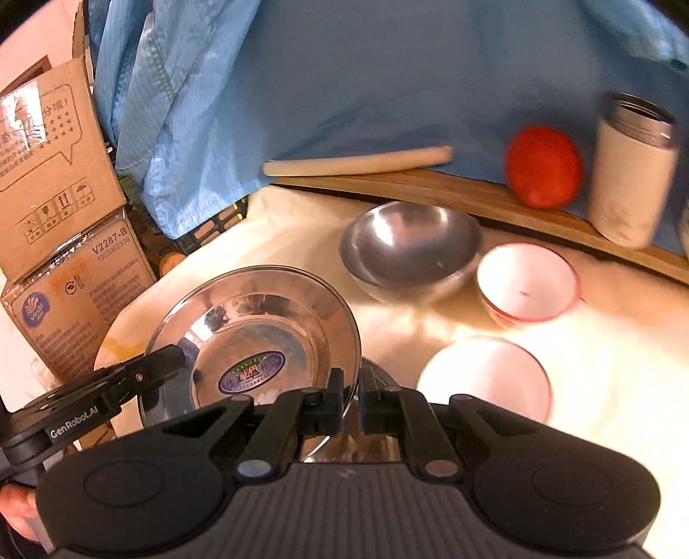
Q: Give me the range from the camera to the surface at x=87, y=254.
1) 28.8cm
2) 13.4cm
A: 1)
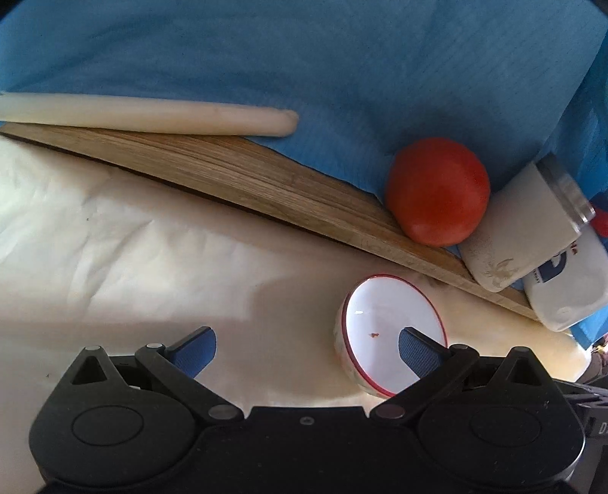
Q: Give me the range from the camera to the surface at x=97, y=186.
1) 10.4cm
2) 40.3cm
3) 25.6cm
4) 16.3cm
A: 4)
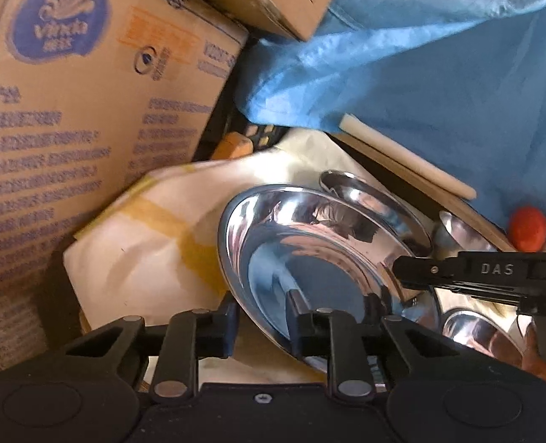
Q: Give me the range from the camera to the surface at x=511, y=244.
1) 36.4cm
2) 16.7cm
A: 1)
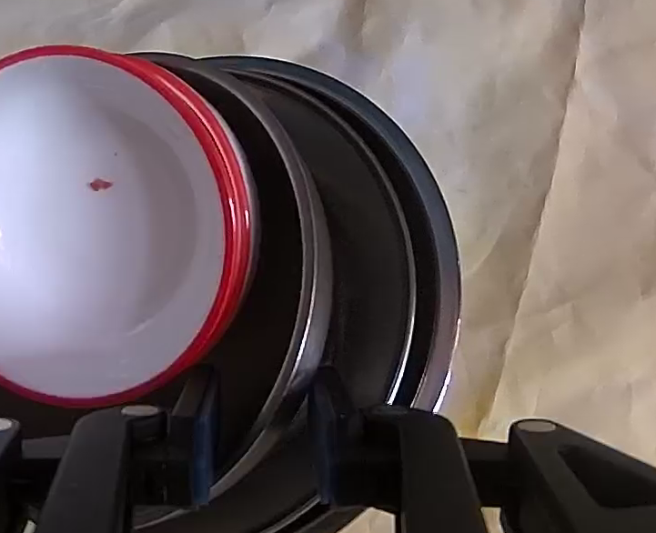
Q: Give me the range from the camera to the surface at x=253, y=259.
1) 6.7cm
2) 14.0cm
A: 2)
